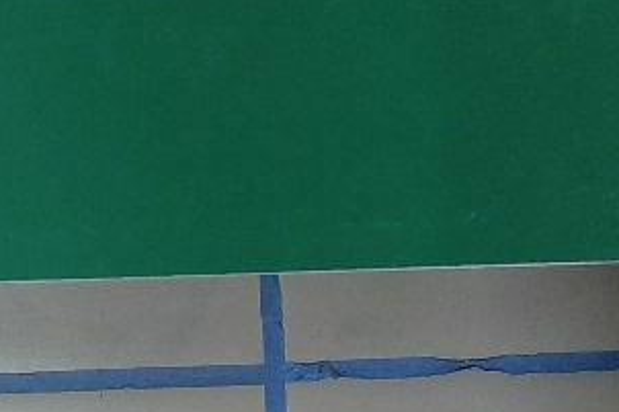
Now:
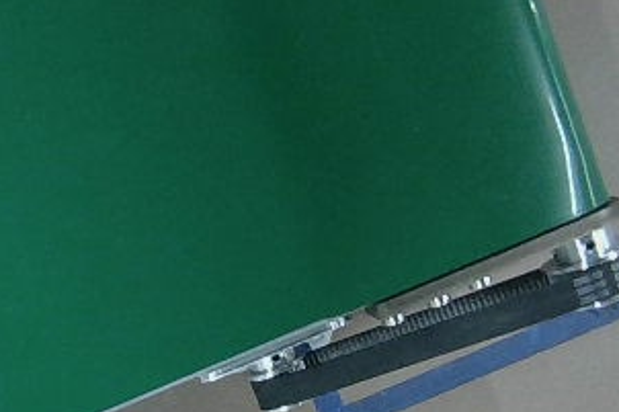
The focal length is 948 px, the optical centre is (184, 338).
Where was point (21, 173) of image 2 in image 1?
out of view
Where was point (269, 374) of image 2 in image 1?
out of view
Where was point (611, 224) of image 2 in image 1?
out of view
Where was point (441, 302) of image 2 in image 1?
out of view
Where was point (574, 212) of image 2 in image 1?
out of view
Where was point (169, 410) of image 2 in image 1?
out of view
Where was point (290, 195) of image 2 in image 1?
out of view
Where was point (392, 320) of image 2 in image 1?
out of view
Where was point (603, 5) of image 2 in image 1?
out of view
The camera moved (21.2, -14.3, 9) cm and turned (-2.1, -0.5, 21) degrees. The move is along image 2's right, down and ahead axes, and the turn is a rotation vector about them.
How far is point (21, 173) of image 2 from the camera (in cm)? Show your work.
In image 1: out of view, so can't triangulate
Depth ≈ 27.8 cm
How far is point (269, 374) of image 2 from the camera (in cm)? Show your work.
In image 1: out of view, so can't triangulate
Depth ≈ 31.6 cm
